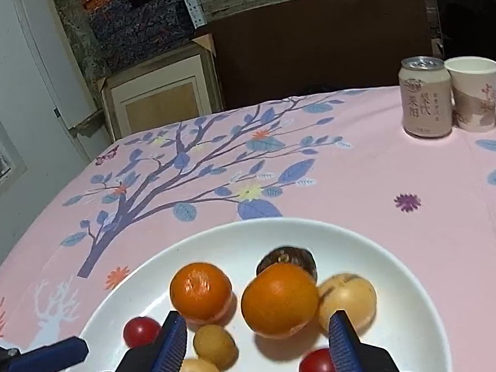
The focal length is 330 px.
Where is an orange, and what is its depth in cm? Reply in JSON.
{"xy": [282, 299], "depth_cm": 18.4}
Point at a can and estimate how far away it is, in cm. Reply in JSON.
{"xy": [425, 80], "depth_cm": 30.9}
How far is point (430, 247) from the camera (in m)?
0.24
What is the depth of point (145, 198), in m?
0.43
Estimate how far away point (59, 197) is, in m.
0.54
